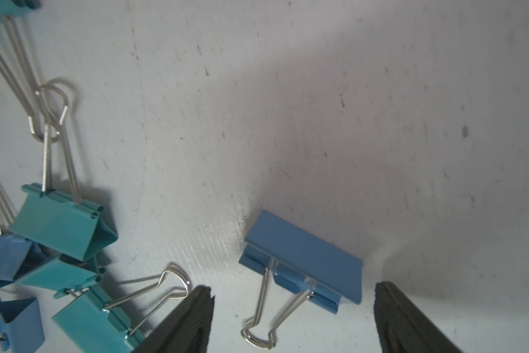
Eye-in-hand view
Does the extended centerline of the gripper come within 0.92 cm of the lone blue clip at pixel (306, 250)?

No.

